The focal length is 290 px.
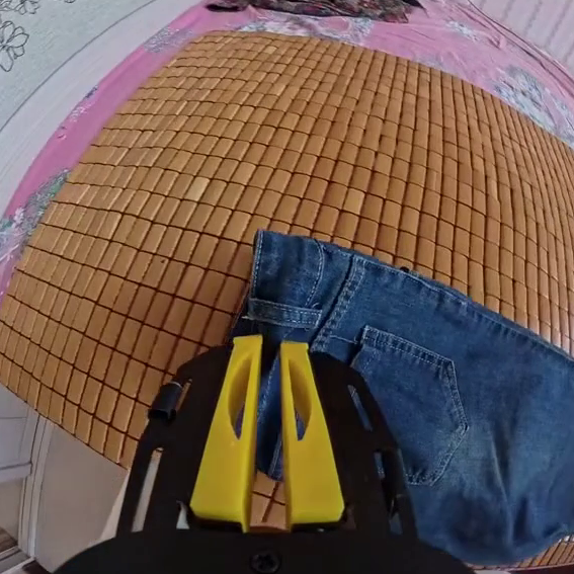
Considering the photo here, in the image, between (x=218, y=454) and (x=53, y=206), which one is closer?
(x=218, y=454)

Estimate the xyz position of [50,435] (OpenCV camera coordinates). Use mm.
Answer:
(-811, 466, 669)

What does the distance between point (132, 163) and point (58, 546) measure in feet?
4.13

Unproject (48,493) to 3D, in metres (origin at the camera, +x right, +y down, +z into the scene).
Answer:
(-0.854, 0.683, 0.601)

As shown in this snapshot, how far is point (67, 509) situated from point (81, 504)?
0.276ft

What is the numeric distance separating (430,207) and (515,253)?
12.9 centimetres

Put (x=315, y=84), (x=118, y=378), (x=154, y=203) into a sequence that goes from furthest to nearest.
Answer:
(x=315, y=84) > (x=154, y=203) > (x=118, y=378)

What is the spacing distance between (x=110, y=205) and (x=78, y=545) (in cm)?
111.1

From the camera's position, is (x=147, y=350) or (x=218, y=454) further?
(x=147, y=350)

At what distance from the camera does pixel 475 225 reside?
1.026ft

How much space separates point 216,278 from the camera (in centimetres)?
28.4

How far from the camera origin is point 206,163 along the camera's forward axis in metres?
0.34

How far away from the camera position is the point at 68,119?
407mm

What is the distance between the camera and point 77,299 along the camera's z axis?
0.28m

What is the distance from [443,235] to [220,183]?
265 mm

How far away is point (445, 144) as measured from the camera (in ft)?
1.18

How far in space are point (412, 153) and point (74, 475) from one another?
1200 mm

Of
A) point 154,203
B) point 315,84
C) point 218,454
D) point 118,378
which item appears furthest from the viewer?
point 315,84

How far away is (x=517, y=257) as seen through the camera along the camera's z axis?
0.30 metres

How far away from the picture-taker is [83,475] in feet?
2.09

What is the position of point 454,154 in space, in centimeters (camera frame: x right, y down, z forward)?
(23.6, -19.7, 35.2)

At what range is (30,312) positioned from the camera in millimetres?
276

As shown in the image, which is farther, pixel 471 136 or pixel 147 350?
pixel 471 136
